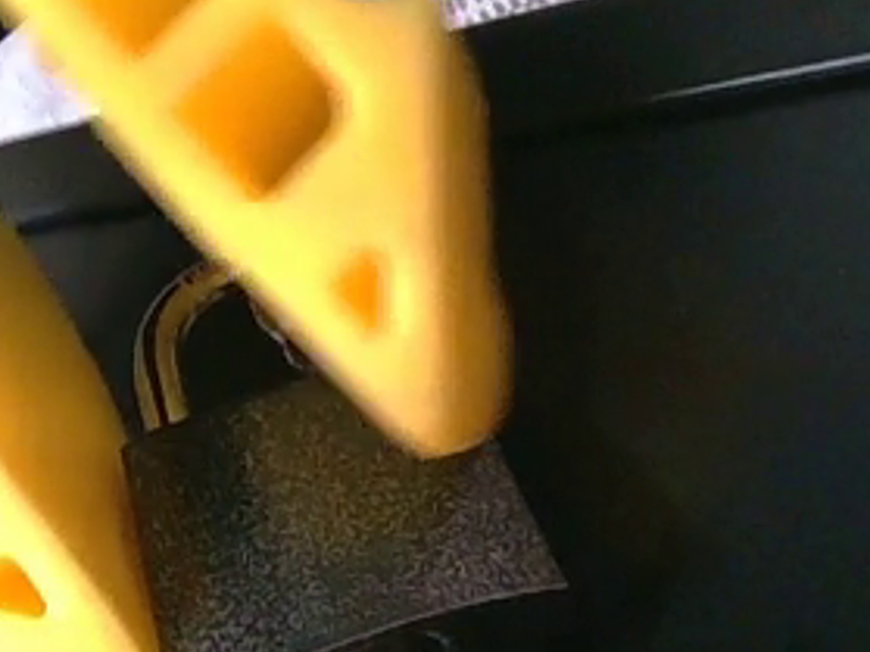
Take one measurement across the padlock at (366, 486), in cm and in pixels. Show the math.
Actual size: about 3.1 cm
Endpoints: (139, 537), (501, 457)
Size in the image = sqrt((501 - 139)^2 + (537 - 457)^2) = 371 px
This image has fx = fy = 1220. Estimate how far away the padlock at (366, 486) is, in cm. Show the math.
Distance = focal length * actual size / size in the image = 1220 * 3.1 / 371 = 10.2 cm
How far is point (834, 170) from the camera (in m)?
0.105
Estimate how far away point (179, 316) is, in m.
0.140
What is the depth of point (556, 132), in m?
0.120
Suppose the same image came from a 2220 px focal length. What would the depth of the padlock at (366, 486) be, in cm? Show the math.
Distance = focal length * actual size / size in the image = 2220 * 3.1 / 371 = 18.5 cm
